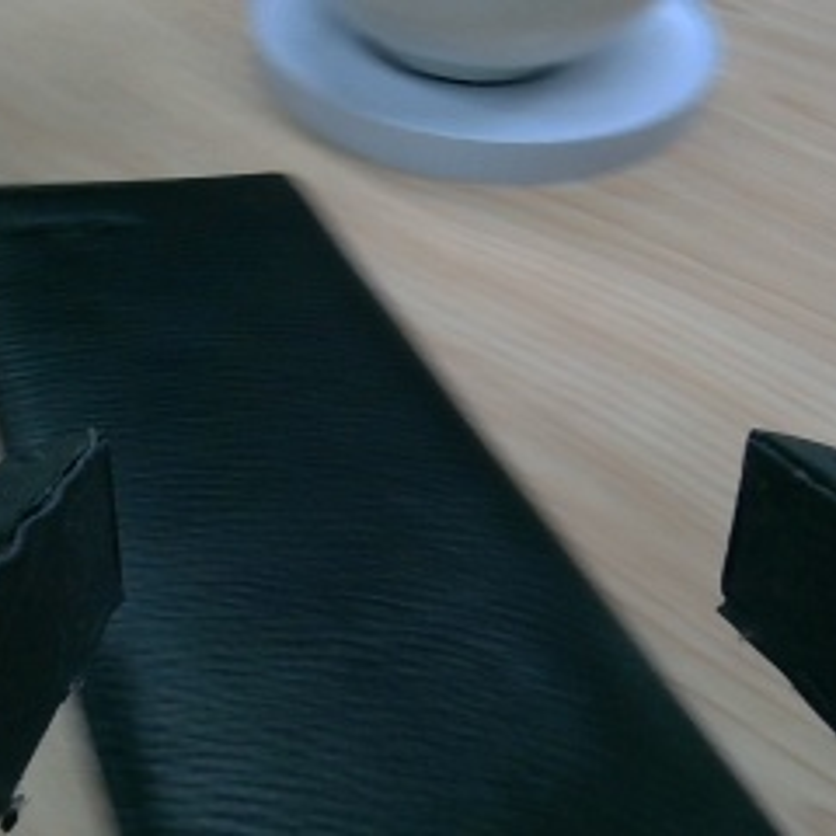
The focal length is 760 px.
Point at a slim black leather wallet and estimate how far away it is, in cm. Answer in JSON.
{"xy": [370, 670], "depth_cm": 13.5}
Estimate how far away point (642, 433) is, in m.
0.18
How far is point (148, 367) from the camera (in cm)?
16.9
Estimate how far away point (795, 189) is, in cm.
23.8
